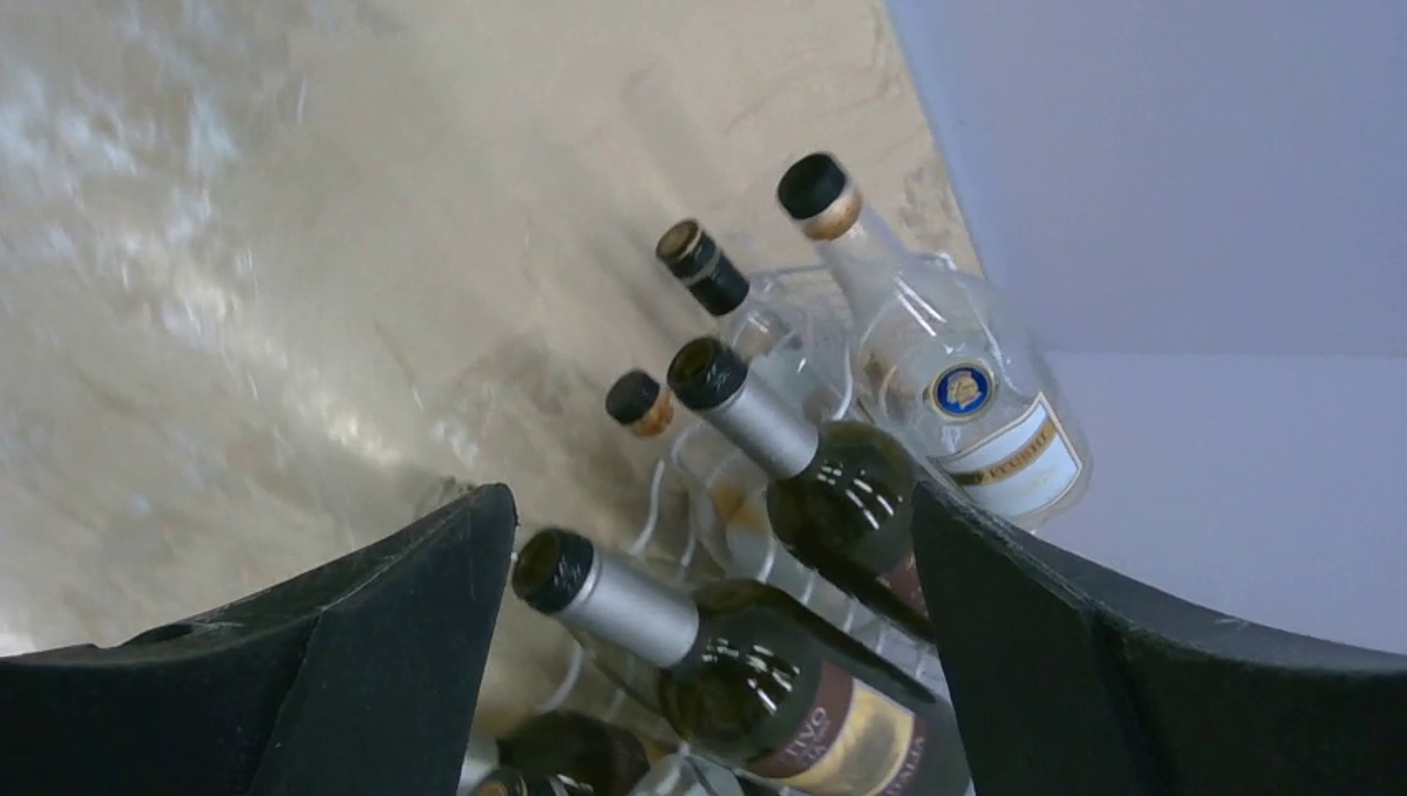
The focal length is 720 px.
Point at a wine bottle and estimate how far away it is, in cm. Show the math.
Location: (783, 700)
Edge pixels: (692, 745), (790, 599)
Apparent size = √((790 − 692)² + (745 − 599)²) = 176 px
Physical size ≈ 7.0 cm
Depth = focal length × physical size / apparent size = 720 × 7.0 / 176 = 28.6 cm
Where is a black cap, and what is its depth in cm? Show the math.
Location: (705, 377)
Edge pixels: (679, 400), (731, 348)
Apparent size = √((731 − 679)² + (400 − 348)²) = 74 px
Physical size ≈ 2.8 cm
Depth = focal length × physical size / apparent size = 720 × 2.8 / 74 = 27.2 cm
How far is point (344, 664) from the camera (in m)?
0.086
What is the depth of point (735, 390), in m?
0.273
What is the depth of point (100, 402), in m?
0.263
